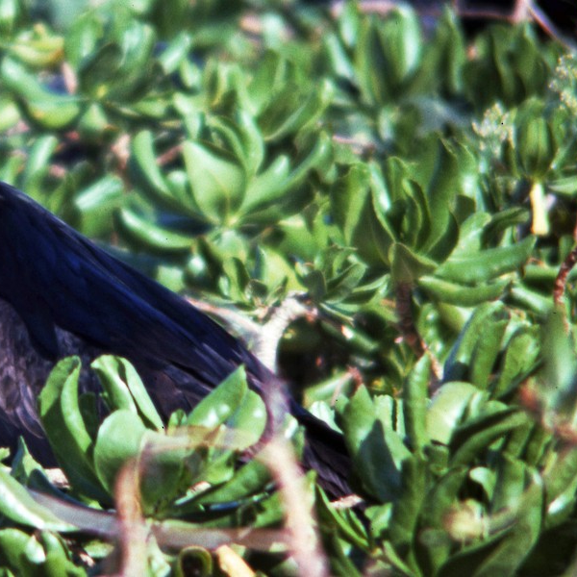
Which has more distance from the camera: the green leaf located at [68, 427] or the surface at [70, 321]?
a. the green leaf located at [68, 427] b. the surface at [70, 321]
b. the surface at [70, 321]
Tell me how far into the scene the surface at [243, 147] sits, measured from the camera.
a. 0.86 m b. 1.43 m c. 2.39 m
c. 2.39 m
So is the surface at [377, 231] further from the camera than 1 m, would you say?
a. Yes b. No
a. Yes
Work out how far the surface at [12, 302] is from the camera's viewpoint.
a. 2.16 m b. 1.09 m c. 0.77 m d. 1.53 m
a. 2.16 m
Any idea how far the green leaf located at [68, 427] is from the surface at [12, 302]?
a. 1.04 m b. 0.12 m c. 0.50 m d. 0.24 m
c. 0.50 m
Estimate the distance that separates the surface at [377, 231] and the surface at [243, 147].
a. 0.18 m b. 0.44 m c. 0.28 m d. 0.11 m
c. 0.28 m
